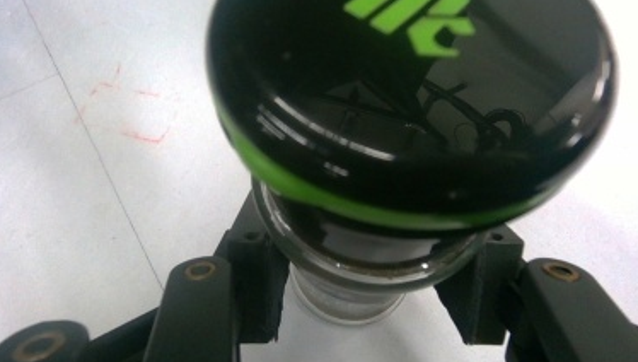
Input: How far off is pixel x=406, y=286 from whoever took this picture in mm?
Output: 65
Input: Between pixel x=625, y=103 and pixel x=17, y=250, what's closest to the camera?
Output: pixel x=17, y=250
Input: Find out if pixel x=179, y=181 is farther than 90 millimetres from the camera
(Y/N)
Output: Y
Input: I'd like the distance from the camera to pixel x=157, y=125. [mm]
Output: 162
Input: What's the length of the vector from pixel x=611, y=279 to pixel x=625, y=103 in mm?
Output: 84
